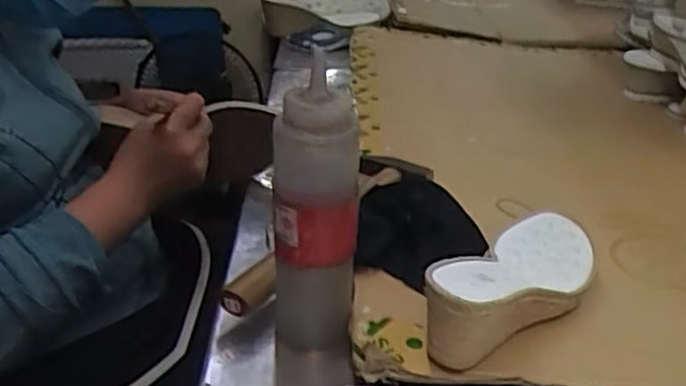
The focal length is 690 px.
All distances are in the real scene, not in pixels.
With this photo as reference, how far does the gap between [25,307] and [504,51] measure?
961 mm

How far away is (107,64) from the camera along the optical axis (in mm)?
1349

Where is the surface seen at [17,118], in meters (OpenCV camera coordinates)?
(-0.293, -0.067, 0.623)

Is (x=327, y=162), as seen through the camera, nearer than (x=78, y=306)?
Yes

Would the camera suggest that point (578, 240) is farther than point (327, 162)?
Yes

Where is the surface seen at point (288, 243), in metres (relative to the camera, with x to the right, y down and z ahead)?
(-0.037, 0.035, 0.480)

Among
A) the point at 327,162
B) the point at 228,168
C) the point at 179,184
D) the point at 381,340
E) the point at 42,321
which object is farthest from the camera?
the point at 228,168

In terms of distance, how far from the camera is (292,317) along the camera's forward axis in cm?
54.1

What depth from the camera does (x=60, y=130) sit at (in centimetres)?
65.8

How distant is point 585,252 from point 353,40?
72.1 centimetres

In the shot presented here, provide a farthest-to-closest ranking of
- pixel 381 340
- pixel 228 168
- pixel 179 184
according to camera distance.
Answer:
pixel 228 168 > pixel 179 184 > pixel 381 340

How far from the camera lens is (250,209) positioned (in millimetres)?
711

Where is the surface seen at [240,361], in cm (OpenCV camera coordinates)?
(-7.6, 12.4, 51.2)

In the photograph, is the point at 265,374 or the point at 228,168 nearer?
the point at 265,374

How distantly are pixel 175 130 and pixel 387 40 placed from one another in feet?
2.329

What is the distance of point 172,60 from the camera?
4.262ft

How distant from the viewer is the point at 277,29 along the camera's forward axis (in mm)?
1278

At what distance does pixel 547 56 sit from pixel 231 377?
97.4 cm

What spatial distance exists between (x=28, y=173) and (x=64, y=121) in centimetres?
7.6

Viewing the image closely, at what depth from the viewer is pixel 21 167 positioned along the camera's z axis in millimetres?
607

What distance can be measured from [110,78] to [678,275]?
3.564 feet

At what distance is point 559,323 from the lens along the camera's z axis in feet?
1.794

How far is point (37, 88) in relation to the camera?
2.189ft
